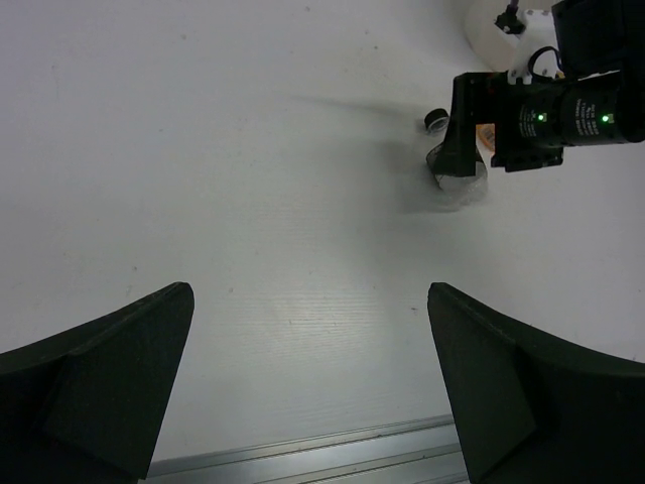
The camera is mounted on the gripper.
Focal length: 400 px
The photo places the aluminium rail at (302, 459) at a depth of 36.5 cm.
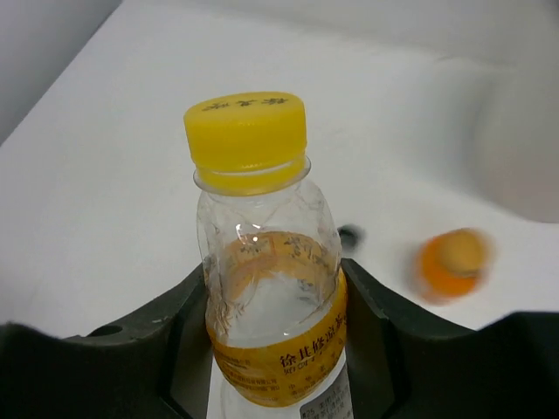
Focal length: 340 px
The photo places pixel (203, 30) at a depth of 63.2 cm.
